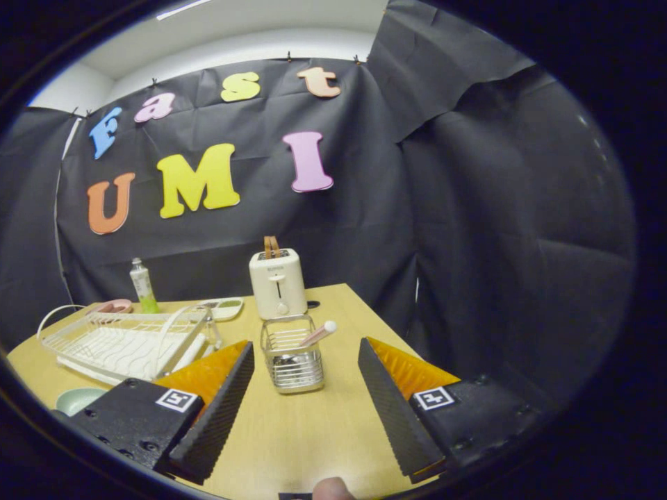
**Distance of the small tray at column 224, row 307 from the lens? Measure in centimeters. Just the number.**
56.7

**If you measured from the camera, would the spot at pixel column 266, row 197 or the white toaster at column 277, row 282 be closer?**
white toaster at column 277, row 282

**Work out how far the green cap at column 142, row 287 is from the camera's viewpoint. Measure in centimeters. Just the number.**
46.7

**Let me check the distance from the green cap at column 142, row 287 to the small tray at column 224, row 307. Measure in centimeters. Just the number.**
27.6

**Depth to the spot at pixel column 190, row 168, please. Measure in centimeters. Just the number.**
71.3

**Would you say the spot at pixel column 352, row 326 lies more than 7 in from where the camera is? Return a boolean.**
True

